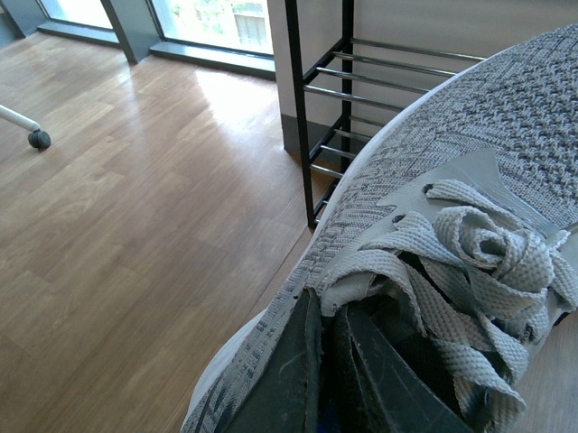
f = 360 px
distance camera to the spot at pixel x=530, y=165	0.112 meters
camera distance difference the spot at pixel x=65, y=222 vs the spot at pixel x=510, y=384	1.035 meters
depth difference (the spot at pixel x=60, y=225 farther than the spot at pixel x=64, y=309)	0.244 meters
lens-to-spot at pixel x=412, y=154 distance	0.129 meters
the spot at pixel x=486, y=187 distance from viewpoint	0.109 meters
